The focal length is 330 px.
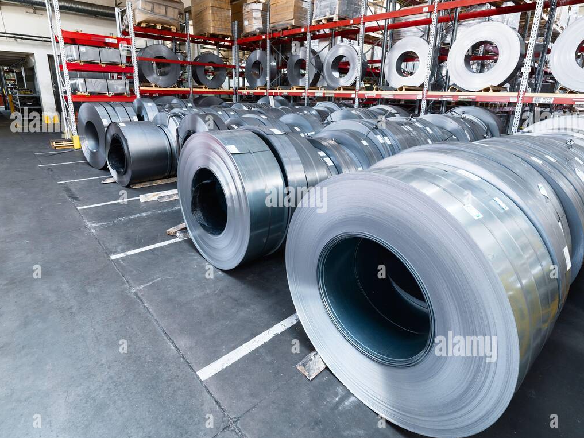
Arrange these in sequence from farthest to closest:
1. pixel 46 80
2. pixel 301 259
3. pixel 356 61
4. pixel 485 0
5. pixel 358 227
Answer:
pixel 46 80
pixel 356 61
pixel 485 0
pixel 301 259
pixel 358 227

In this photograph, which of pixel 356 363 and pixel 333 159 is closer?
pixel 356 363

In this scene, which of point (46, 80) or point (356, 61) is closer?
point (356, 61)

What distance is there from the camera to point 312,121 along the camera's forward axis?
557cm

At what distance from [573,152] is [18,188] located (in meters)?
6.96

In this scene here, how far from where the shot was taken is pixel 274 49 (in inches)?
437

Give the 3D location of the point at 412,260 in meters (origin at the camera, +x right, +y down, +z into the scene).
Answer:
(0.48, 0.17, 1.33)

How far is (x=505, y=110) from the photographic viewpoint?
10.9 m

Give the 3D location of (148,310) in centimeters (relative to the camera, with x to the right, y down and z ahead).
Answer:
(-105, 67, 245)

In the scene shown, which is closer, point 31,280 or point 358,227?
point 358,227

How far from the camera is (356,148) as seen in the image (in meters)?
3.67

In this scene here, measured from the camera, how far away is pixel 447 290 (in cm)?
125

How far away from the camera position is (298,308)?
2033 mm

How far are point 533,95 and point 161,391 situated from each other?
262 inches

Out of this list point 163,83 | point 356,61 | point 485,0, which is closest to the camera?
point 485,0

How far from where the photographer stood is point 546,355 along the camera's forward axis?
2.11 metres

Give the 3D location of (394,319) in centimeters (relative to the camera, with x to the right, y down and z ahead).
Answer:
(64, 63, 205)

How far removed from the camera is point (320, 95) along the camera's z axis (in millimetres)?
8924

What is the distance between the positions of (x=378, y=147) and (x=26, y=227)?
4.08 m

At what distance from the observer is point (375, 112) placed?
682cm

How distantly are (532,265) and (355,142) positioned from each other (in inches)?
102

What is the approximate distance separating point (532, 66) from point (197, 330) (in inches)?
431

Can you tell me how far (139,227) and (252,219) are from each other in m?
1.94
